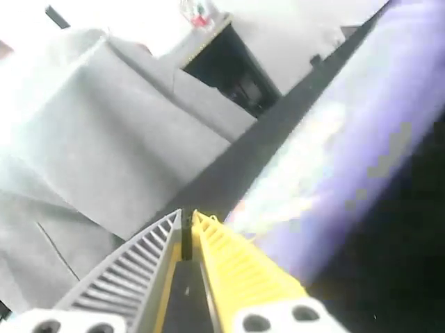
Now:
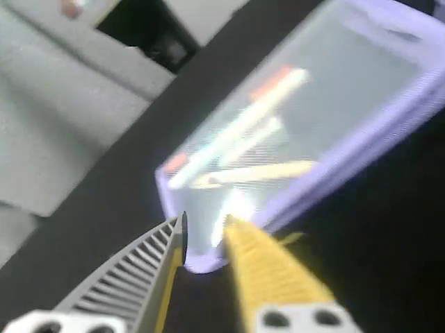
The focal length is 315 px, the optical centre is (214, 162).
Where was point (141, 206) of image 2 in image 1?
hidden
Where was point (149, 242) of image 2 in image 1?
on the gripper
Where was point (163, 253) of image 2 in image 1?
on the gripper
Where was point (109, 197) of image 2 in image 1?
hidden
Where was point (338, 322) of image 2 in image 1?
on the gripper
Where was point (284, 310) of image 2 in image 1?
on the gripper
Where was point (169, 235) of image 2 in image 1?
on the gripper
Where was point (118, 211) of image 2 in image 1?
hidden
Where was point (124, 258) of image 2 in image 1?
on the gripper
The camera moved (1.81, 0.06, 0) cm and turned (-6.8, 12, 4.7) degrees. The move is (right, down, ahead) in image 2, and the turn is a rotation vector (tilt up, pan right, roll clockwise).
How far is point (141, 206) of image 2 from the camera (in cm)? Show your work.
Match in image 1: hidden, so can't triangulate
Estimated depth ≈ 31.8 cm
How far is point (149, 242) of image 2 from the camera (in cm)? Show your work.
Match in image 1: it moves with the camera, so can't triangulate
Estimated depth ≈ 10.4 cm
